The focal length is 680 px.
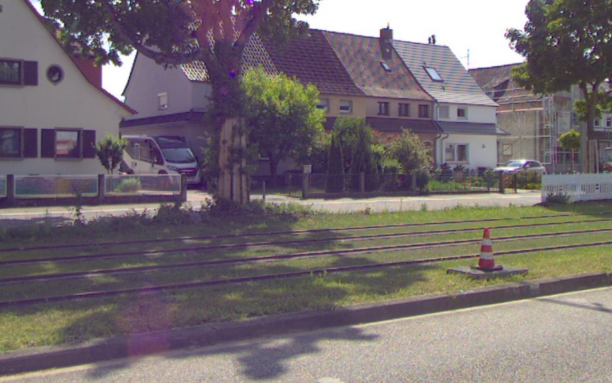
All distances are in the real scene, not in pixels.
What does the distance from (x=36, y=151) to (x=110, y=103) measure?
3985 mm

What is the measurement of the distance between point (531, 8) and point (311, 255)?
20807mm

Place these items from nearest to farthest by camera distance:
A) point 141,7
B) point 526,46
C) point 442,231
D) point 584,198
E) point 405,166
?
point 442,231
point 141,7
point 584,198
point 526,46
point 405,166

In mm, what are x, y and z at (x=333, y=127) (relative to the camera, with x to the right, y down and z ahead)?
(1314, -3104, 34575)

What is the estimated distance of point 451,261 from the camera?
916 centimetres

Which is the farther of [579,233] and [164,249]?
[579,233]

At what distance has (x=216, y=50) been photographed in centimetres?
1773

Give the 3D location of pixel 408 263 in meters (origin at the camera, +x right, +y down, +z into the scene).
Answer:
(1.41, 0.95, 9.97)

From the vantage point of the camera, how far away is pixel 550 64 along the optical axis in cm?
2665

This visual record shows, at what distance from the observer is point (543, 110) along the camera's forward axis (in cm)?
5673

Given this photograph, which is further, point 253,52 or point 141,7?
point 253,52

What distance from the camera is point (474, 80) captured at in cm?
6233

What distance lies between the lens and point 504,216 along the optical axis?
18.6 m

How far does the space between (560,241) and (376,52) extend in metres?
38.1

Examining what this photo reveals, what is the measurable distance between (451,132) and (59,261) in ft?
141

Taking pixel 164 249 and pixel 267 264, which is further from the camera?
pixel 164 249

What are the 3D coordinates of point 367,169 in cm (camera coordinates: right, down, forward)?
(269, -97, 3149)

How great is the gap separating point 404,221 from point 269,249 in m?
6.35

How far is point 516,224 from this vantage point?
53.4 ft

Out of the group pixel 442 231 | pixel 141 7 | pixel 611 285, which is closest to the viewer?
pixel 611 285

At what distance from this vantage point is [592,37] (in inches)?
1119

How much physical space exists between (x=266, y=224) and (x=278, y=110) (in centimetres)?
1915

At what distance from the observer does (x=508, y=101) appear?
57.9 metres
